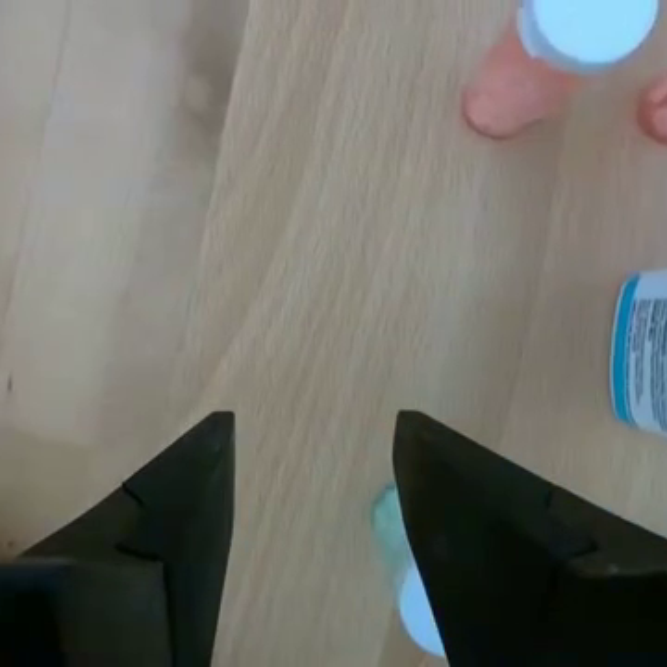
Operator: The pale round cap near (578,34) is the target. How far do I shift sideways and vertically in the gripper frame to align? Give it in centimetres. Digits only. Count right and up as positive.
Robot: [6, 7]
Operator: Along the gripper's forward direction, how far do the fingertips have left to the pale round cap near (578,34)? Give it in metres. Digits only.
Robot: 0.05
